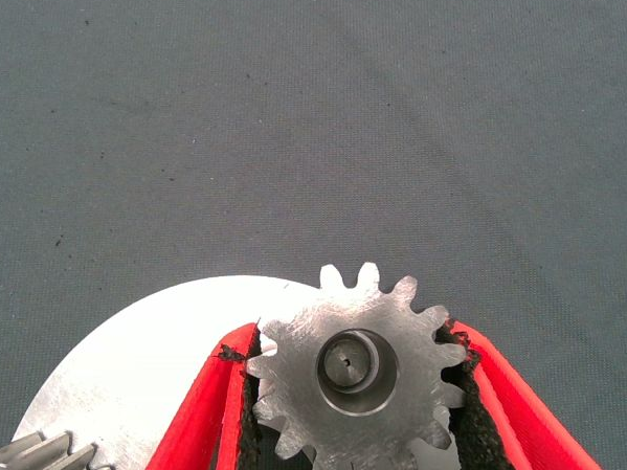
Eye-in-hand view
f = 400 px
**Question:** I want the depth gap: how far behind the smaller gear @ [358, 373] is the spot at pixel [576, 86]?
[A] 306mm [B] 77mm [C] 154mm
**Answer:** [B]

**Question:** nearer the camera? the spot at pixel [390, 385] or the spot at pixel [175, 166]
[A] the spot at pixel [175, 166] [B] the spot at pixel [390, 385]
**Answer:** [B]

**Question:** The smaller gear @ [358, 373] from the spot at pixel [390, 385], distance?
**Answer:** 8mm

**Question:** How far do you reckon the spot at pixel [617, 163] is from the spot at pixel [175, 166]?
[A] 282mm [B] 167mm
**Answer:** [B]

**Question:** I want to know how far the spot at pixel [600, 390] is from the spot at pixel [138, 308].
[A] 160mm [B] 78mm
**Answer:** [A]

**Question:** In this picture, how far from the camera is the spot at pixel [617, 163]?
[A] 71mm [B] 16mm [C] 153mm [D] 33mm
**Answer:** [C]

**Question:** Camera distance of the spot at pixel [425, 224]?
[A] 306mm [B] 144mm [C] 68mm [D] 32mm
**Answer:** [B]

